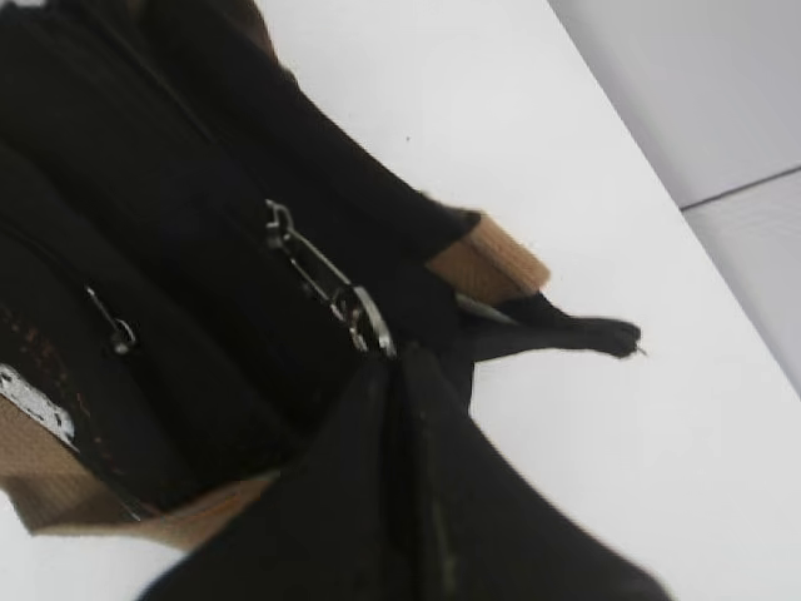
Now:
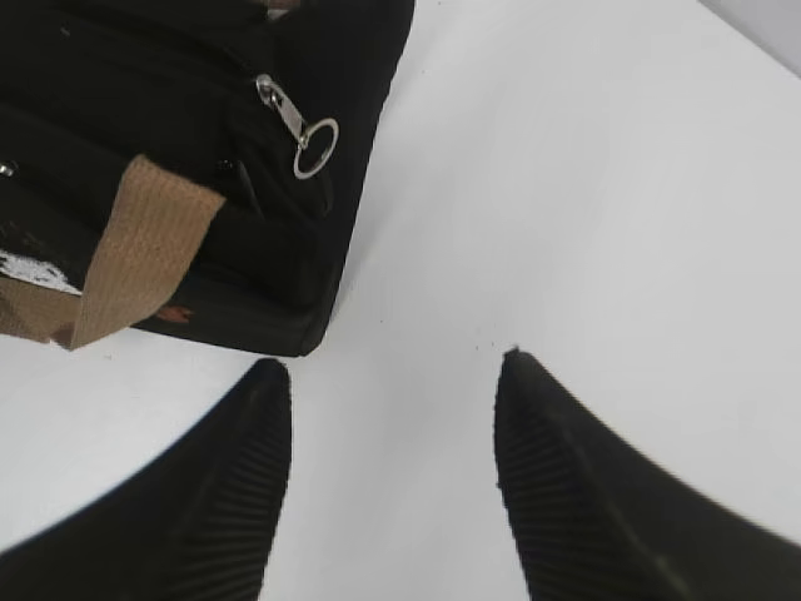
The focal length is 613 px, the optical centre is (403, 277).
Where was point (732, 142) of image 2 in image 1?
[750, 471]
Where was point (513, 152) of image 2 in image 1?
[548, 408]
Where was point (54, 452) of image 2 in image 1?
out of view
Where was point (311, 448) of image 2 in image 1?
out of view
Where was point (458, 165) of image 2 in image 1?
[491, 403]
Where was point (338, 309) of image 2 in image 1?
hidden
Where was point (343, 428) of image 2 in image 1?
out of view
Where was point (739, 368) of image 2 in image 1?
out of view
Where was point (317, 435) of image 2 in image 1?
out of view
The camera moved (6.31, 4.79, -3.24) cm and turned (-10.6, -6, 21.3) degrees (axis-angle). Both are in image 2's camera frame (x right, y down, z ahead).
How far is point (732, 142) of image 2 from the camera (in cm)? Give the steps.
Match in image 1: (750, 471)
Lens distortion: small
Corrected for the turn = (750, 471) rotated by (10.6, 6, -21.3) degrees = (860, 208)
Shift in x = 860 - 732 = 128 px
Pixels from centre = 860 - 403 = 457 px
Depth = (focal length · move right - pixels from centre · move ahead) / shift = (613 · 6.31 - 457 · (-3.24)) / 128 = (3868.03 - (-1480.68)) / 128 = 5348.71 / 128 = 41.8 cm
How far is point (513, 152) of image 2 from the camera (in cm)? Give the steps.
Match in image 1: (548, 408)
Lens distortion: small
Corrected for the turn = (548, 408) rotated by (10.6, 6, -21.3) degrees = (632, 223)
Shift in x = 632 - 513 = 119 px
Pixels from centre = 632 - 403 = 229 px
Depth = (focal length · move right - pixels from centre · move ahead) / shift = (613 · 6.31 - 229 · (-3.24)) / 119 = (3868.03 - (-741.96)) / 119 = 4609.99 / 119 = 38.7 cm
